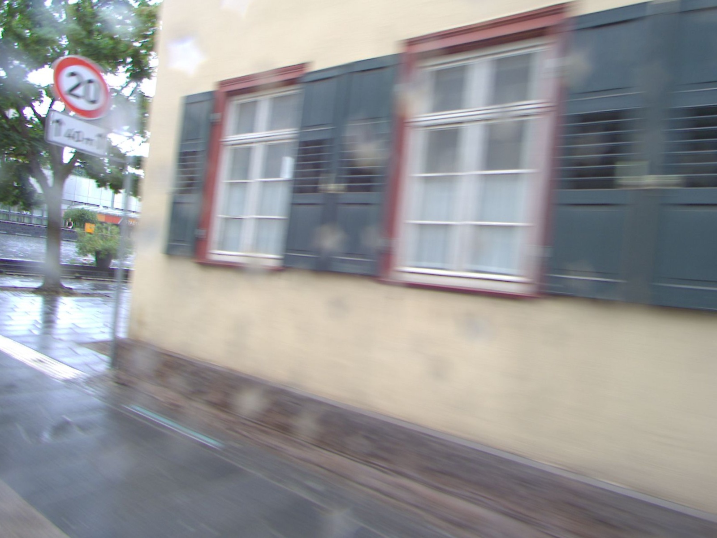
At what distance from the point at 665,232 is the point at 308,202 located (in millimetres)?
2258

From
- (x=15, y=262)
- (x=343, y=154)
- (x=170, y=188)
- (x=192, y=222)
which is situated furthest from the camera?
(x=15, y=262)

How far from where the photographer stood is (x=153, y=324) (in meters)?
4.37

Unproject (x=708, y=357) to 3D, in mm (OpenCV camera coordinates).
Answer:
(1660, 408, 2100)

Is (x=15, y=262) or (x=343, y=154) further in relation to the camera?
(x=15, y=262)

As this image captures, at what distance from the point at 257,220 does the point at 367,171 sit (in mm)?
1245

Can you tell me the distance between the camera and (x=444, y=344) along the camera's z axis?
2756mm

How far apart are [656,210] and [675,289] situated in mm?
384

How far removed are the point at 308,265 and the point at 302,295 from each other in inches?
9.5

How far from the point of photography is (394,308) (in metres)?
2.99

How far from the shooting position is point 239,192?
4094mm

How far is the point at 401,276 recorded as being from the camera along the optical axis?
3.10 metres

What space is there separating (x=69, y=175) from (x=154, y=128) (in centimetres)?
790

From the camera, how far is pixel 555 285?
2.42m

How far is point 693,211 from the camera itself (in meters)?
2.12

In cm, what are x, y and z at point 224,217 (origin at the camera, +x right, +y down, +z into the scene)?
(-124, -46, 408)

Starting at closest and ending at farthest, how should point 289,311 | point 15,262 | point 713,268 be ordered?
point 713,268, point 289,311, point 15,262

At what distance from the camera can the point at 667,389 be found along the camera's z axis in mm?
2149

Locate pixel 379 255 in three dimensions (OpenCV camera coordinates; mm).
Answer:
(141, -87, 3060)

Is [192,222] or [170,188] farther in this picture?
[170,188]

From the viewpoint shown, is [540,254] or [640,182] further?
[540,254]

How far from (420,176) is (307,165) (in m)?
0.89

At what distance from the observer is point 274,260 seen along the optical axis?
12.2ft
